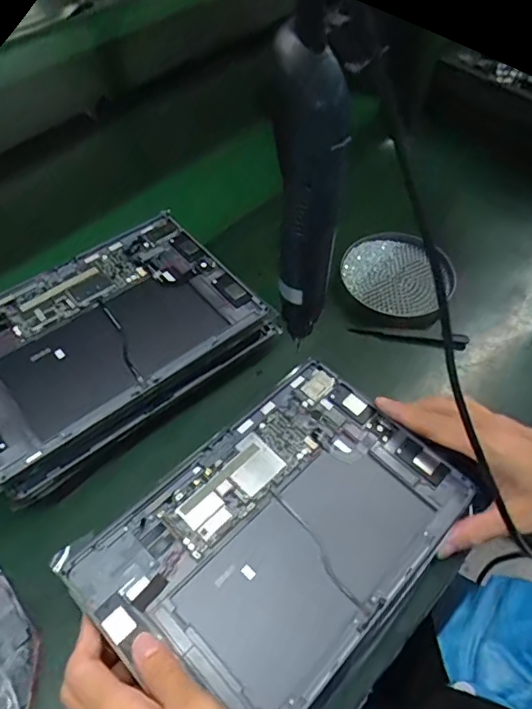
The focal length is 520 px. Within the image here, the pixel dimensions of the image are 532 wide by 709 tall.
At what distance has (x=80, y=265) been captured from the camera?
0.49 metres

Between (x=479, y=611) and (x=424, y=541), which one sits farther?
(x=479, y=611)

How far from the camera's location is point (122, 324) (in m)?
0.46

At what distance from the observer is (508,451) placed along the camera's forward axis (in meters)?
0.38

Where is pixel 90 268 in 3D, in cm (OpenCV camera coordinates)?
(-16.3, -7.9, 48.5)

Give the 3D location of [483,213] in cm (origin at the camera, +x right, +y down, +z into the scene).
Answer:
(24.9, -16.2, 60.1)

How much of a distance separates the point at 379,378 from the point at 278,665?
0.919ft

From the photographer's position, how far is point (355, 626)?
33.9 centimetres

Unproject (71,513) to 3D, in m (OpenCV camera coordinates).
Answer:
(-0.154, 0.126, 0.415)

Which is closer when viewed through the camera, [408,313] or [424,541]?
[424,541]

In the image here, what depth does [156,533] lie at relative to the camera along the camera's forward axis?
1.199 ft

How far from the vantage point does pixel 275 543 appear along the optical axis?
1.209 ft

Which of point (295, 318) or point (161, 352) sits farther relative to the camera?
point (161, 352)

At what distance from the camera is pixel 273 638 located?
0.34 meters

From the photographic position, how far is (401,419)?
0.42m

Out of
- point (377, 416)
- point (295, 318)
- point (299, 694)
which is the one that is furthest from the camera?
point (377, 416)

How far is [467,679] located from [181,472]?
1.074 feet

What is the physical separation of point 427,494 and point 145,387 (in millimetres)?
234

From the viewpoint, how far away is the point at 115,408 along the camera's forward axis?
40.9cm

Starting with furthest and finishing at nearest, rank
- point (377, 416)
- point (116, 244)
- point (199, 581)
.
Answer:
point (116, 244) > point (377, 416) > point (199, 581)

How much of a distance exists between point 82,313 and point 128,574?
0.739ft

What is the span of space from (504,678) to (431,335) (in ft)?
1.01

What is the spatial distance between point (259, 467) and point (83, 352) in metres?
0.18
